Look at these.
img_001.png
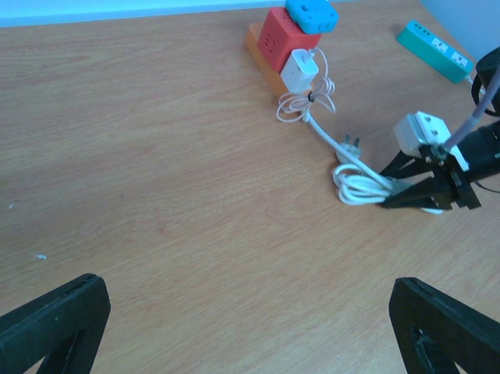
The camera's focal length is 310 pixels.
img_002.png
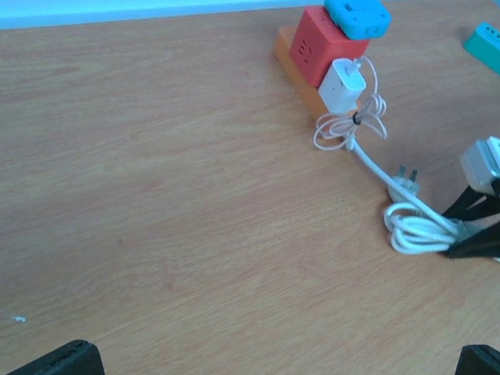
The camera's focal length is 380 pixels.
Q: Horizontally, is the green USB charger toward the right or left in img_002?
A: Right
